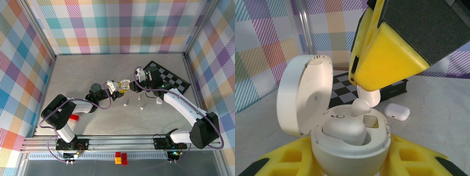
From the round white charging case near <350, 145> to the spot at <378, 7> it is 7.7 centimeters.
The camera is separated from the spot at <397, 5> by 6.7 centimeters.
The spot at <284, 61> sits 63.8 centimeters from the camera.
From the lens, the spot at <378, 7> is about 8.4 centimeters away.
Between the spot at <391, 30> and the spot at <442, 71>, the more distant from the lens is the spot at <442, 71>.
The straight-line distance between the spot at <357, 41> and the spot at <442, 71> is 60.8 centimeters.
